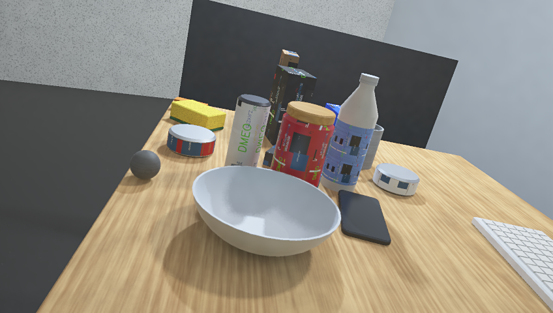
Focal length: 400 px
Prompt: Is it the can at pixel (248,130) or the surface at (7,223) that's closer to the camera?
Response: can at pixel (248,130)

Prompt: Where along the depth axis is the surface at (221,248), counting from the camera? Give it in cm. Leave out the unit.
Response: 46.3

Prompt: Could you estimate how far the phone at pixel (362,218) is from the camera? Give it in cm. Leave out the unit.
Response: 60.6

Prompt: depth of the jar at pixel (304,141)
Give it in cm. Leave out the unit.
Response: 57.5

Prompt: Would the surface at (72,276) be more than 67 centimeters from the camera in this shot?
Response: No.

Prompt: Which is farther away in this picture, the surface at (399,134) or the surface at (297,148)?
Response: surface at (399,134)

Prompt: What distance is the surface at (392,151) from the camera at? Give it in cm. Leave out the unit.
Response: 103.6

